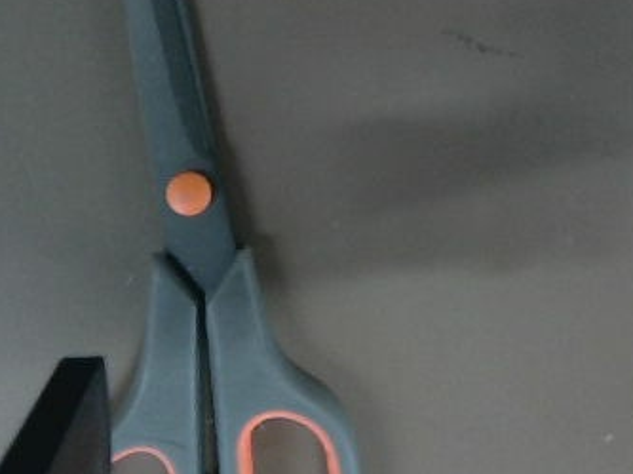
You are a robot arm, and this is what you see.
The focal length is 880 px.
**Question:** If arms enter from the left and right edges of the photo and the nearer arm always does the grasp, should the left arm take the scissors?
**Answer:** Yes

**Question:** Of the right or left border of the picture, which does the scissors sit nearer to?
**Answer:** Left

